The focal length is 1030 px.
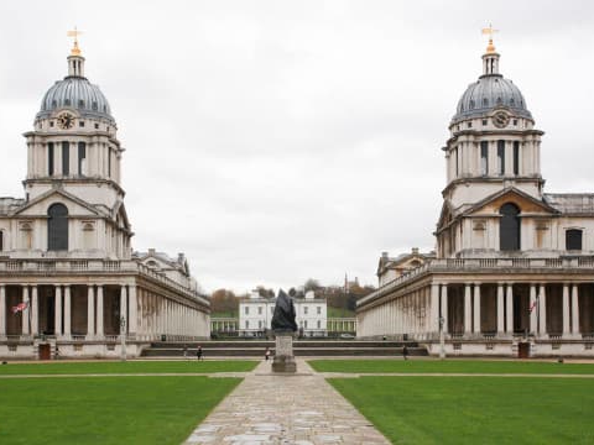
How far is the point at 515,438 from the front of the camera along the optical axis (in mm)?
25378

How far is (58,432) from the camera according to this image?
26444mm

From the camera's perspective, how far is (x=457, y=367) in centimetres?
6444

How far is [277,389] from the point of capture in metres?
41.1

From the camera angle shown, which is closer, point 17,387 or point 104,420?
point 104,420

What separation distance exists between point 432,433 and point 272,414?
5717 mm

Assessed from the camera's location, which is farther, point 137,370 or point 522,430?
point 137,370

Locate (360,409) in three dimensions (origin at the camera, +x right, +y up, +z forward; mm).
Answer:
(1982, -5834, 32151)

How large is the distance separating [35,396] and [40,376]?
54.4 ft

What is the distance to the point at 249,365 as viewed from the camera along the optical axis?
2747 inches

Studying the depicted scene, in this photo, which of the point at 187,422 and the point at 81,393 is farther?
the point at 81,393

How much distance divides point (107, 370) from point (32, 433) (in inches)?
1434

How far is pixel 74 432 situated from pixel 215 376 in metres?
26.6

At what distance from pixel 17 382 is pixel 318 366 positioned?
2244 cm

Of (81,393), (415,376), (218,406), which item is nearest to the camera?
(218,406)

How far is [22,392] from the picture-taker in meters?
40.8

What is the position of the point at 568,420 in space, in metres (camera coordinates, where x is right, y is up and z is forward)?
(7.75, -5.67, 29.56)

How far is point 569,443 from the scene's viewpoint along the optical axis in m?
24.5

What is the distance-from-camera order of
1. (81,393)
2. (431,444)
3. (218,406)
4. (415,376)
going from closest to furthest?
1. (431,444)
2. (218,406)
3. (81,393)
4. (415,376)

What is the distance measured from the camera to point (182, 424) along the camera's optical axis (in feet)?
91.5

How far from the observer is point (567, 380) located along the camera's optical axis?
50348mm

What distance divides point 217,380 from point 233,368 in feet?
47.9

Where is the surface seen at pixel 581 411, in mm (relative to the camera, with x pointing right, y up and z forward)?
(8945, -5947, 32641)
